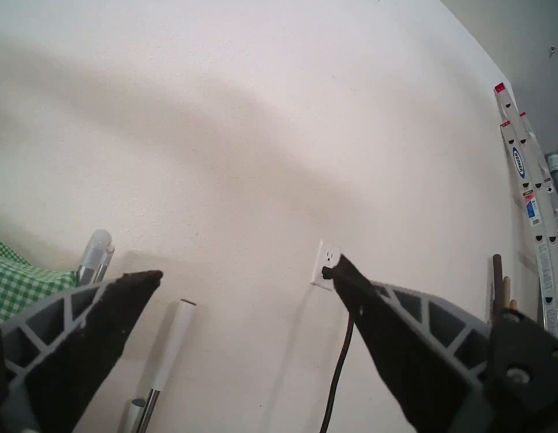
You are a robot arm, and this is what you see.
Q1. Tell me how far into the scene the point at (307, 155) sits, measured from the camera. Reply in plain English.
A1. The point at (307, 155) is at a depth of 74.4 cm.

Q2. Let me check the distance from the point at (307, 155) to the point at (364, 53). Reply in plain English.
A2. The estimated distance from the point at (364, 53) to the point at (307, 155) is 55.0 cm.

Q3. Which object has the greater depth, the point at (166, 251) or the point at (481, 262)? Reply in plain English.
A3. Between the point at (166, 251) and the point at (481, 262), the more distant from the lens is the point at (481, 262).

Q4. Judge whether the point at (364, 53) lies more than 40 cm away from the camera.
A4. yes

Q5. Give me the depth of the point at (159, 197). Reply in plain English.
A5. From the viewpoint of this photo, the point at (159, 197) is 53.3 cm away.

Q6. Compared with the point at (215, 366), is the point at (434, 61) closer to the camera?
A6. no

